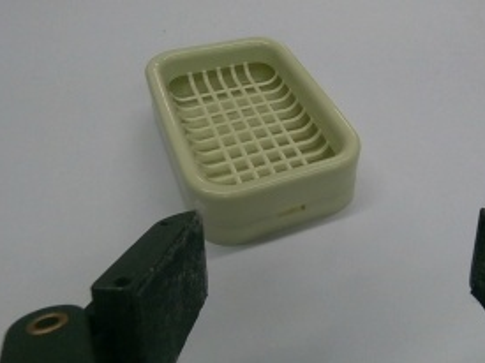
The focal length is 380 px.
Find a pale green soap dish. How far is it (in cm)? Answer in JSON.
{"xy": [261, 141], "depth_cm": 20.0}
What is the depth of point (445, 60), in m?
0.294
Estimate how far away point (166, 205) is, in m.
0.191
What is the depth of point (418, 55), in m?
0.297
